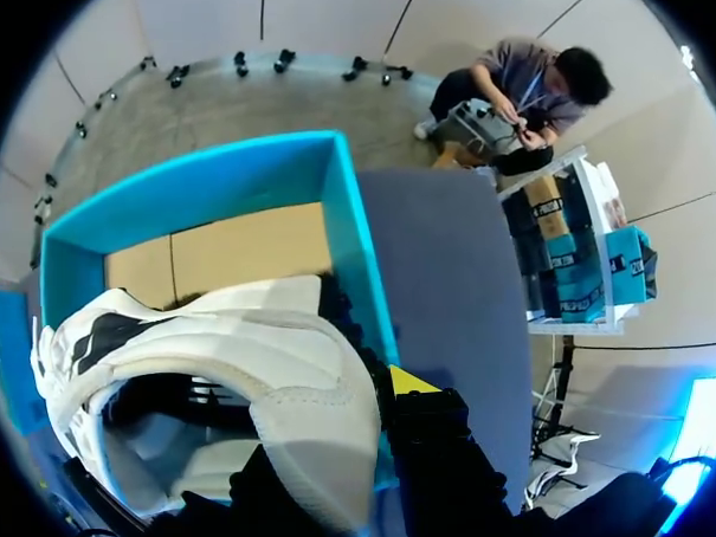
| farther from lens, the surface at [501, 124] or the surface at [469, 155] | the surface at [501, 124] |
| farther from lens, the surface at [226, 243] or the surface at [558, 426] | the surface at [558, 426] |
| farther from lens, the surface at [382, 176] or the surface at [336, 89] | the surface at [336, 89] |
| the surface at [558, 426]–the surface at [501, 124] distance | 2.46 metres |
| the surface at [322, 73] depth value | 1.29 metres |
